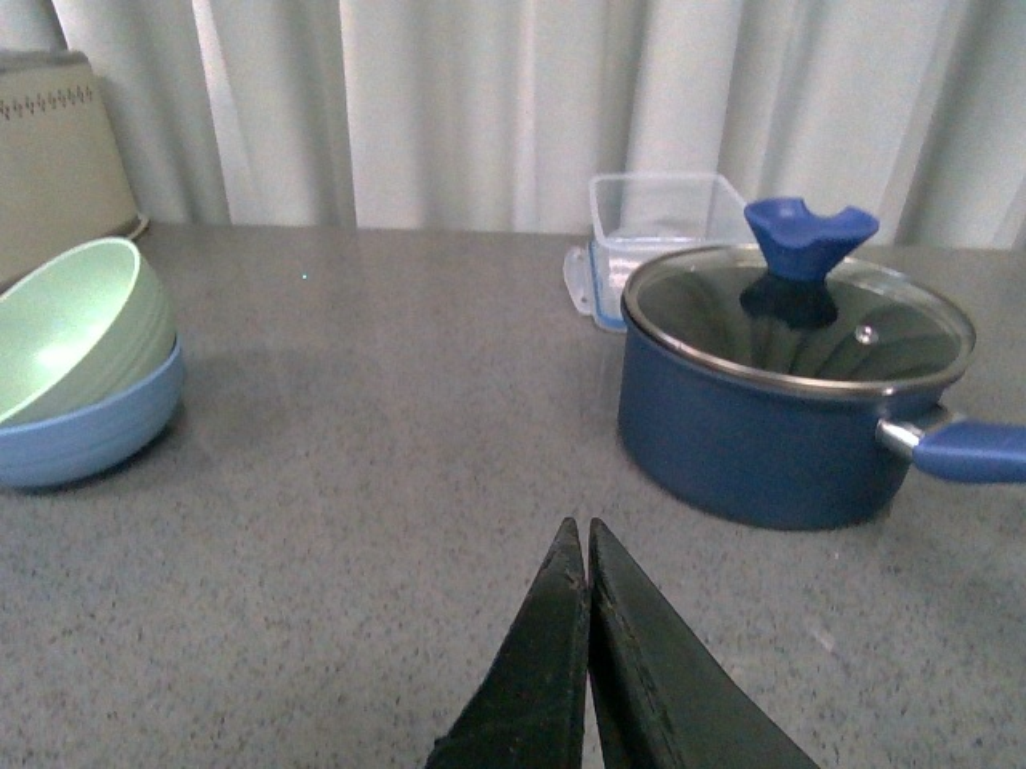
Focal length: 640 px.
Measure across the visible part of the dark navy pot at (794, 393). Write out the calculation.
True span: about 16.6 cm
Edges: (764, 200), (845, 524)
Span in the image = sqrt((845 - 764)^2 + (524 - 200)^2) = 334 px
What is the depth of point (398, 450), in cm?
37.1
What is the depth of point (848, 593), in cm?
28.4
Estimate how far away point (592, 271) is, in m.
0.577
